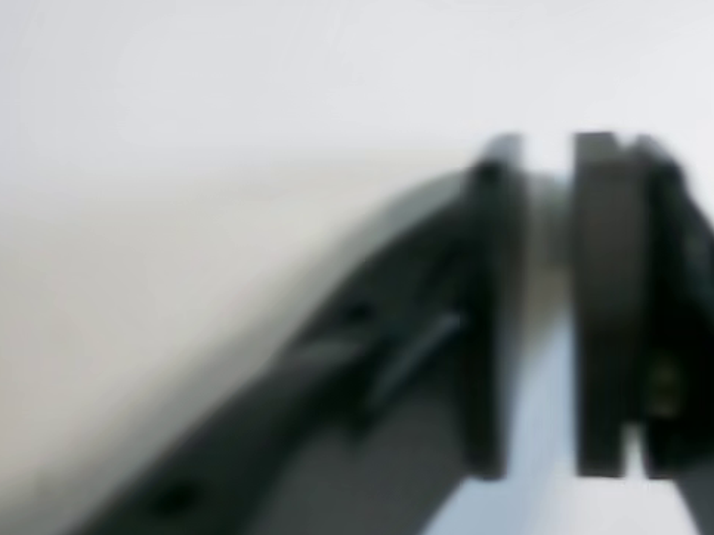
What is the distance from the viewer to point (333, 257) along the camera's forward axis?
0.132 m

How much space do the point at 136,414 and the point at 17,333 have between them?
0.023 meters

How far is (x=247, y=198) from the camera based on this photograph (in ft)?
0.446

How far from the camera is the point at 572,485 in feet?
0.408

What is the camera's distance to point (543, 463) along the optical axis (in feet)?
0.410

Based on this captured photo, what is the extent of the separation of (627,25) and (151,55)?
0.248 feet

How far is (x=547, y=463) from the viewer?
125 mm

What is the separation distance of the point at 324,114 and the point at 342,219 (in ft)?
0.056

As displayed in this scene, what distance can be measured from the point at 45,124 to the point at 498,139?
71 mm

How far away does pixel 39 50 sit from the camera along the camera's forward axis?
142mm

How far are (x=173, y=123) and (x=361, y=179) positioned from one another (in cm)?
3.1

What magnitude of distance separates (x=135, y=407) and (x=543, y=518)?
6.6 centimetres

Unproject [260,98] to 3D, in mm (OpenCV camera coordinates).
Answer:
(-14, -27, 135)

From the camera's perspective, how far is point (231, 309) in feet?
0.448

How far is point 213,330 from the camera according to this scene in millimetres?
137

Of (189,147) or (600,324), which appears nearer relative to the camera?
(600,324)

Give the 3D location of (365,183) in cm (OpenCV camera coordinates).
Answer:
(0.2, -1.3, 13.2)

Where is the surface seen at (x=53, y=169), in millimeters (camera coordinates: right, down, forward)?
(-46, -16, 142)

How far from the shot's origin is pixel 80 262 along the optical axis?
141mm

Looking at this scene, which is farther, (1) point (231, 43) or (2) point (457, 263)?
(1) point (231, 43)

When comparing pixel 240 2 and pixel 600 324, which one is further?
pixel 240 2
